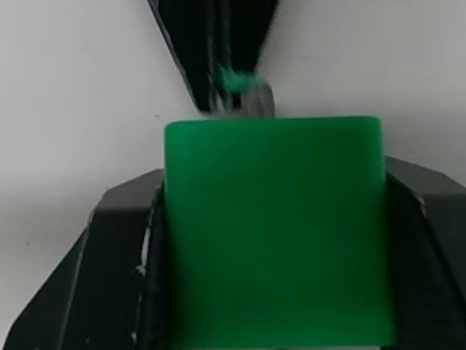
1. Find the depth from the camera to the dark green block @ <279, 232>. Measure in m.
0.079
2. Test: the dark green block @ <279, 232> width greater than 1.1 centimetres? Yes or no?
yes
